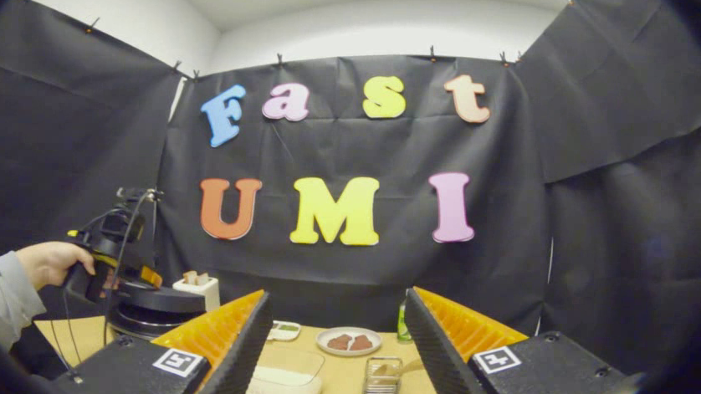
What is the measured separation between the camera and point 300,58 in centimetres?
127.4

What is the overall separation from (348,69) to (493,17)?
157.9cm

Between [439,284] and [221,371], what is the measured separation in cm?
103.3

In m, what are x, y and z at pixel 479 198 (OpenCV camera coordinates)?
(0.529, 0.011, 1.005)

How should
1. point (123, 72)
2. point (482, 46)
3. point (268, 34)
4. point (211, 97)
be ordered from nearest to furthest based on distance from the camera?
point (123, 72), point (211, 97), point (482, 46), point (268, 34)

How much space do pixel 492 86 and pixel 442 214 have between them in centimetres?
78.6

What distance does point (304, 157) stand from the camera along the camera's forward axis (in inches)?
45.07

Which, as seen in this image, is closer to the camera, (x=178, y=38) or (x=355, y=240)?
(x=355, y=240)

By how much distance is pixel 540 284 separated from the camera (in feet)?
2.842

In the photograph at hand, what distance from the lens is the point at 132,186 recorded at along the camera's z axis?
3.190 feet

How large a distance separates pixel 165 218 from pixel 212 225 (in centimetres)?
28.4

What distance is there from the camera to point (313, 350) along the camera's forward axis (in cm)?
67.9

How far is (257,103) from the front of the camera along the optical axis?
1225mm

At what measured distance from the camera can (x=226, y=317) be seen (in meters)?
0.110

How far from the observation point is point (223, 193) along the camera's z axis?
113.3 cm

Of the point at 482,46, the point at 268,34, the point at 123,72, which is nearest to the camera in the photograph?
the point at 123,72

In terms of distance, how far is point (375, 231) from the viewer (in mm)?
1052

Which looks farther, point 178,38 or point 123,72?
point 178,38

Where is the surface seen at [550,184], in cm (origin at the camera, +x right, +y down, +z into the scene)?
(85.3, -5.1, 90.0)

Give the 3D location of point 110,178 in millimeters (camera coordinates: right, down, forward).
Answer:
(-1097, -85, 854)

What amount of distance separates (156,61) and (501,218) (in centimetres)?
197.5

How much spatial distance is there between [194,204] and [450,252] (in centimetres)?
116.8

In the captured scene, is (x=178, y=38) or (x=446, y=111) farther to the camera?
(x=178, y=38)
